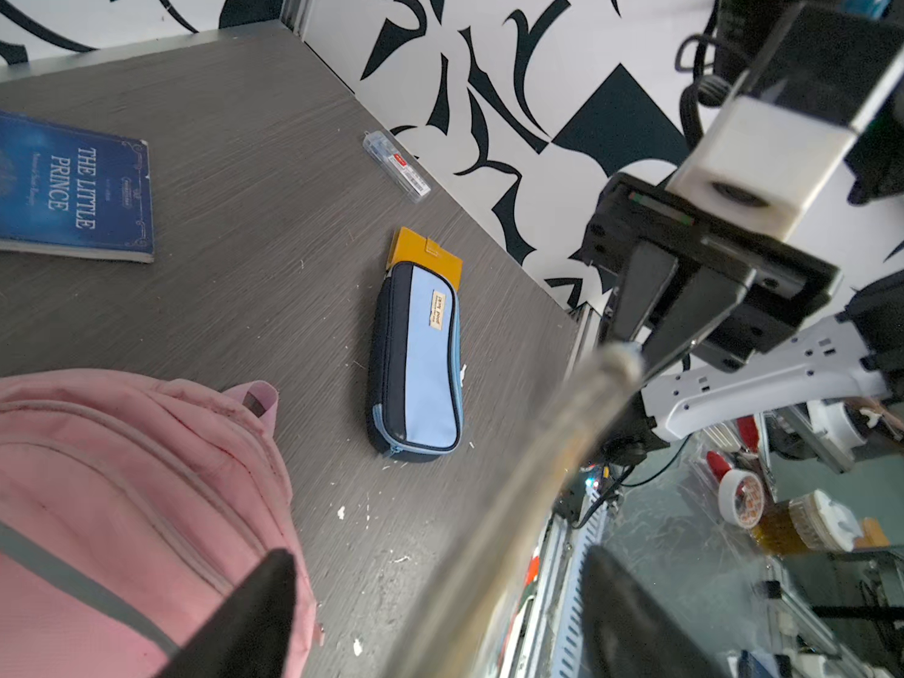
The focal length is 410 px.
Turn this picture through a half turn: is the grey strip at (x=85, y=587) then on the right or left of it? right
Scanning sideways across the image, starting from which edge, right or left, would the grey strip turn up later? right
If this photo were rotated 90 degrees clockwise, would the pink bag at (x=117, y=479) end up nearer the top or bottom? top
